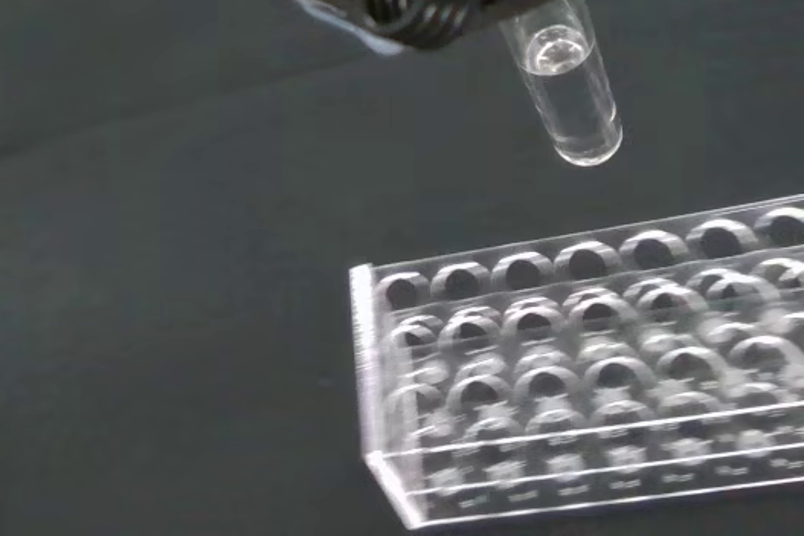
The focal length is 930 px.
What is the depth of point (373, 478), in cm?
39.7
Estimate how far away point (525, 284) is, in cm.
41.4
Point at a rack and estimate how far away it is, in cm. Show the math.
Location: (591, 355)
Edge pixels: (572, 236), (604, 505)
Size in pixels = √((604 − 572)² + (505 − 236)²) = 271 px
Physical size ≈ 11.3 cm
Distance = focal length × physical size / size in pixels = 930 × 11.3 / 271 = 38.8 cm
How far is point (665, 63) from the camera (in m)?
0.492
